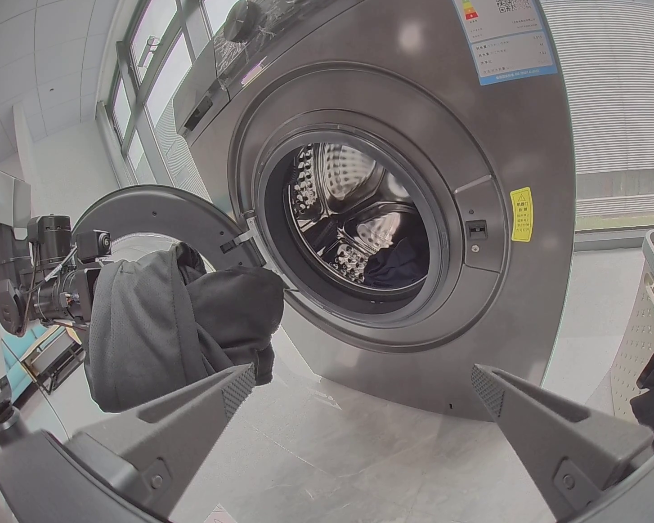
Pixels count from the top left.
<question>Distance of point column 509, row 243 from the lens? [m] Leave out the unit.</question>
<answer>0.189</answer>
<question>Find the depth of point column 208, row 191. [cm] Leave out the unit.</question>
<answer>46.9</answer>
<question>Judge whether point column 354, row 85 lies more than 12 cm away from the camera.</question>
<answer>Yes</answer>
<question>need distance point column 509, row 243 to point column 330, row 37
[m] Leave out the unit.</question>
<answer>0.277</answer>
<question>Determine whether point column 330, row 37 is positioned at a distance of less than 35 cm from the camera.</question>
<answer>Yes</answer>
